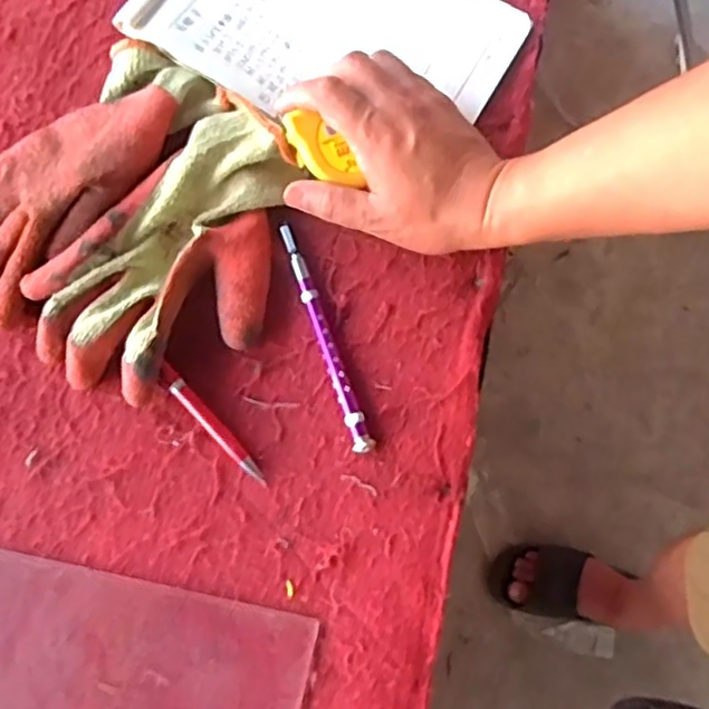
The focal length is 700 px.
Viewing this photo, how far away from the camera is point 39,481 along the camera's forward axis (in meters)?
0.466

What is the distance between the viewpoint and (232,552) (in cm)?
45.7

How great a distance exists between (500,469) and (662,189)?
980 mm

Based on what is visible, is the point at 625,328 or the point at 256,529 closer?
the point at 256,529

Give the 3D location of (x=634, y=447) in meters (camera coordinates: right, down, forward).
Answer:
(0.538, 0.178, 1.336)

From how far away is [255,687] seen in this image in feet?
1.452

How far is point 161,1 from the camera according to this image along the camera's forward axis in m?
0.513

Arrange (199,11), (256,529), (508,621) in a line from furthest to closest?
(508,621) > (199,11) > (256,529)

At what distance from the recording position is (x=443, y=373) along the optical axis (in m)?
0.478

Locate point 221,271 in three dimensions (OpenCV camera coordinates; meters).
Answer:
(-0.089, -0.056, 0.474)

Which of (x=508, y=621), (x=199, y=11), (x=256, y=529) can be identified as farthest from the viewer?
(x=508, y=621)

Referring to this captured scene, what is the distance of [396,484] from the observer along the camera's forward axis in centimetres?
46.6

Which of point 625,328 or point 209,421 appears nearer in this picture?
point 209,421

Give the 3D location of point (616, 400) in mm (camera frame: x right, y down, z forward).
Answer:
(507, 88, 1344)

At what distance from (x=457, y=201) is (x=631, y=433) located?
103.3 centimetres

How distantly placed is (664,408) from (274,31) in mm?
1112

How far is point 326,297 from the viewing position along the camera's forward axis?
1.597 ft

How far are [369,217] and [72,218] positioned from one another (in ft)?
0.646

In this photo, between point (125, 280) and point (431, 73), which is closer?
point (125, 280)

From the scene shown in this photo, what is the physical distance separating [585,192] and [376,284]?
156 millimetres

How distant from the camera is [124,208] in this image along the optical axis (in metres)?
0.473

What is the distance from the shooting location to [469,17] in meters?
0.527

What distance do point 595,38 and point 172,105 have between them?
4.383ft
